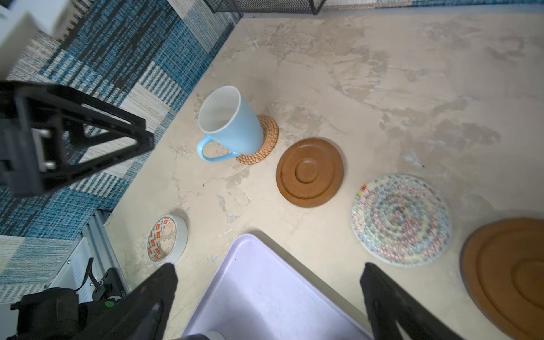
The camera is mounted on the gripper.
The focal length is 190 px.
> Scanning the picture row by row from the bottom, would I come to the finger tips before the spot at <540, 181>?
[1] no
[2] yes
2
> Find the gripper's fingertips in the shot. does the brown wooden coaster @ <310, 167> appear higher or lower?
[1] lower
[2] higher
2
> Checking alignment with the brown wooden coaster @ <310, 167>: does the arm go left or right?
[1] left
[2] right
2
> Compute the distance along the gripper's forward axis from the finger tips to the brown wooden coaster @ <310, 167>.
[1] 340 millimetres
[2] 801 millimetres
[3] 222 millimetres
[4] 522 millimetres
3
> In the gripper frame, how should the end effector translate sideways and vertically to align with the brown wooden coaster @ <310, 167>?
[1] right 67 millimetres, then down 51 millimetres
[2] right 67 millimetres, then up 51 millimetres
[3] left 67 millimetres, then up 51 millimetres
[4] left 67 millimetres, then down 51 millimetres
1
